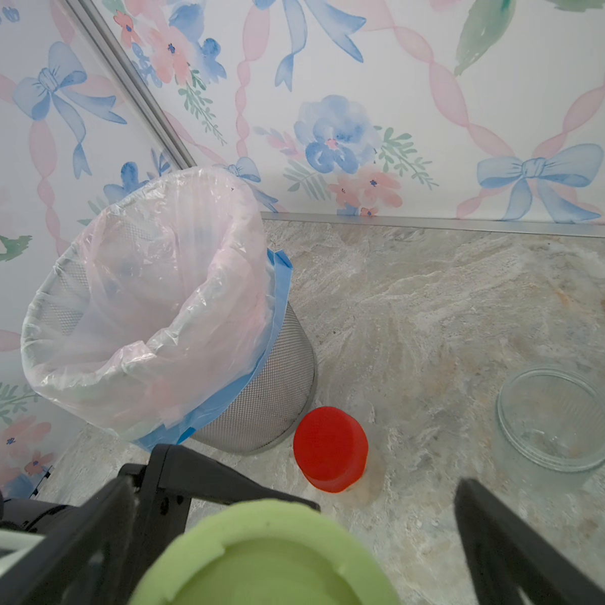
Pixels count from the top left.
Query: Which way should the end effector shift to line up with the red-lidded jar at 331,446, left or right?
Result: right
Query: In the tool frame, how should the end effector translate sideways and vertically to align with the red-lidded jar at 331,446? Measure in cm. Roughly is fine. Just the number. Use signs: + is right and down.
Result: (3, 17)
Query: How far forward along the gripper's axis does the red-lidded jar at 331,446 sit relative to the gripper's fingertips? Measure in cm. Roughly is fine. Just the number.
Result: 17
